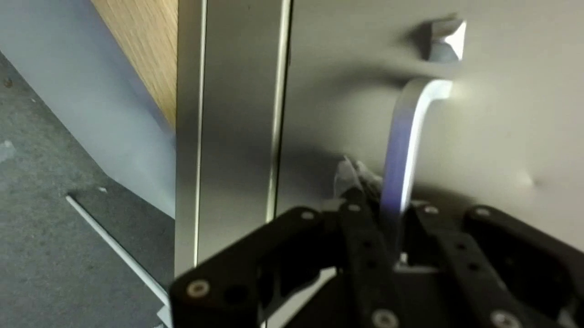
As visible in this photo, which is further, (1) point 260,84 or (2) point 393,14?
(1) point 260,84

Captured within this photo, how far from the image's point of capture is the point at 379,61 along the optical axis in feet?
0.528

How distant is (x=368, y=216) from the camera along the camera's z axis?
0.405 ft

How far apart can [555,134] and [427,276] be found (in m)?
0.076

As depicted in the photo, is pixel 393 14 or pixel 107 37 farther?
pixel 107 37

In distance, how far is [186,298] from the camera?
0.264ft

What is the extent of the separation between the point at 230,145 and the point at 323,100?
8.3 cm

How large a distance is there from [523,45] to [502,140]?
0.117ft

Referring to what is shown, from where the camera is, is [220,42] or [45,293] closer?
[220,42]

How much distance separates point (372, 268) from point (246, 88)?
0.162m

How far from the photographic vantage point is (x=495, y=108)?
0.433 ft

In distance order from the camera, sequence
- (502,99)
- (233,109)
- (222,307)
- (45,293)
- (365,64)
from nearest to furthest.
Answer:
1. (222,307)
2. (502,99)
3. (365,64)
4. (233,109)
5. (45,293)

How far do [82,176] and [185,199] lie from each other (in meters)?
0.931

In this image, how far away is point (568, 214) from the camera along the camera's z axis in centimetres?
12.1

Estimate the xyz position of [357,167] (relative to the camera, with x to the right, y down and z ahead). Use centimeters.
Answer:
(3.2, 0.2, 17.1)

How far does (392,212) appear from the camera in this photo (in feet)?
0.424

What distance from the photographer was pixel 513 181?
131 mm

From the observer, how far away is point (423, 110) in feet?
0.411

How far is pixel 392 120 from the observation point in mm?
127

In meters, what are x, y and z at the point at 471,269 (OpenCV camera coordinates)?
(0.046, 0.028, 0.088)

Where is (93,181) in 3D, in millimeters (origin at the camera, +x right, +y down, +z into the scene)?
(-631, 60, 1052)

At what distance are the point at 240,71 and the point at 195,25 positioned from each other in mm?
64

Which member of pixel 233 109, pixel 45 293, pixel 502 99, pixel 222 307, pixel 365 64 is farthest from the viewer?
pixel 45 293
